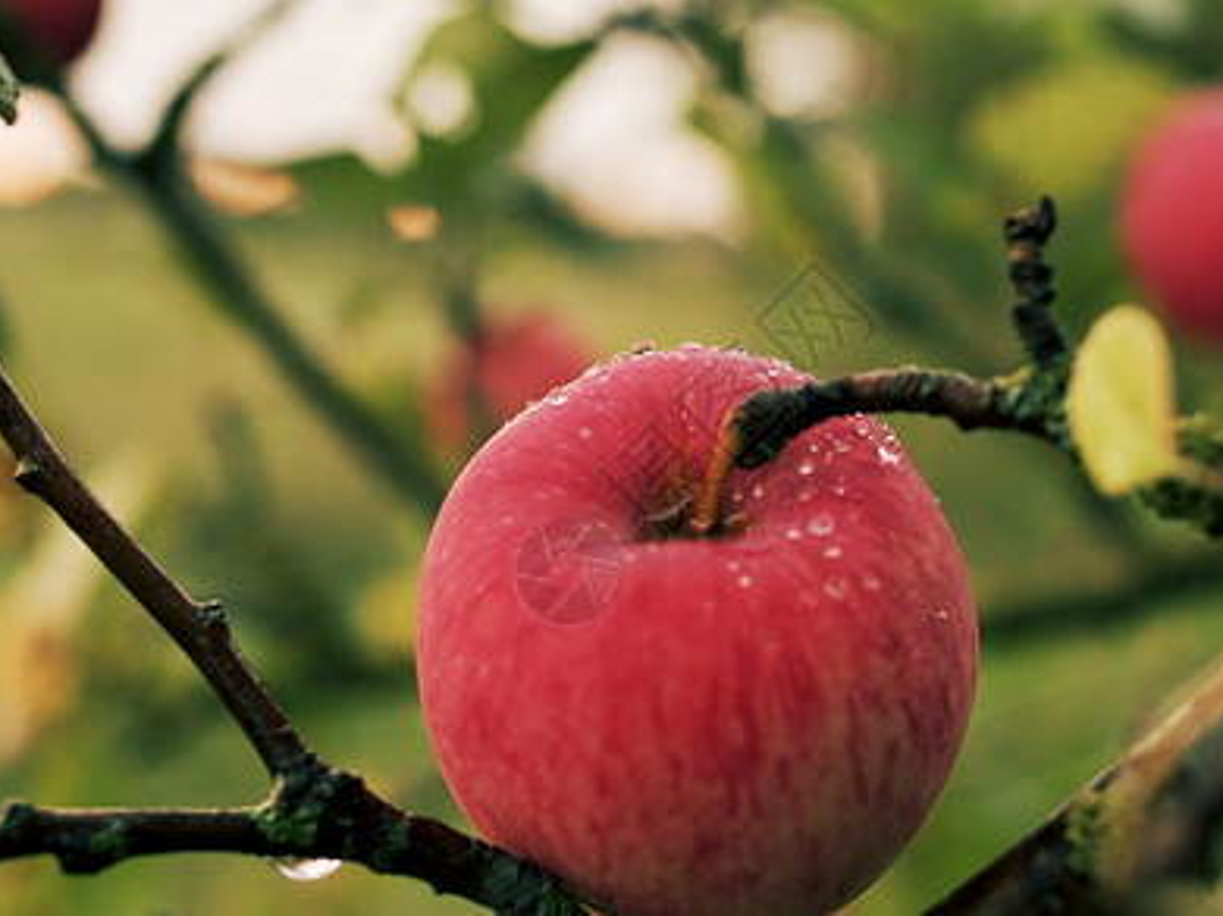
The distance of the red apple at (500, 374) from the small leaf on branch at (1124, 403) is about 0.52 metres.
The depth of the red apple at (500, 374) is 0.78 metres.
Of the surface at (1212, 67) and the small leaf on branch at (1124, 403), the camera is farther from the surface at (1212, 67).
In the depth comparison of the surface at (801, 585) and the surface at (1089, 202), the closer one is the surface at (801, 585).
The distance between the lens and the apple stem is 0.31 metres.
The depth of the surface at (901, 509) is 0.30 metres.
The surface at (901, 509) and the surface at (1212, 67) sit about 0.48 metres from each other.
